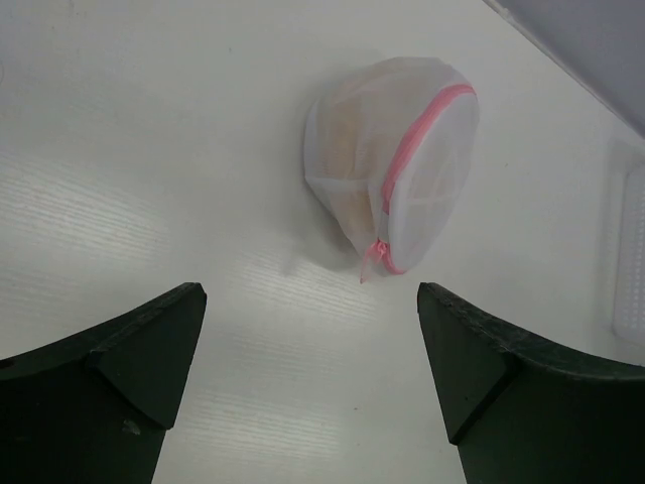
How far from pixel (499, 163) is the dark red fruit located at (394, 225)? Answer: The camera can't see the dark red fruit from here.
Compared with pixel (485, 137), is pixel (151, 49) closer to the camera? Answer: Yes.
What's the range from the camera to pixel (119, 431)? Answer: Around 9.0 cm.
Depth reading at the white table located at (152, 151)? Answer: Around 31.5 cm.
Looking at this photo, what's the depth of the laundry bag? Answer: Around 27.7 cm.
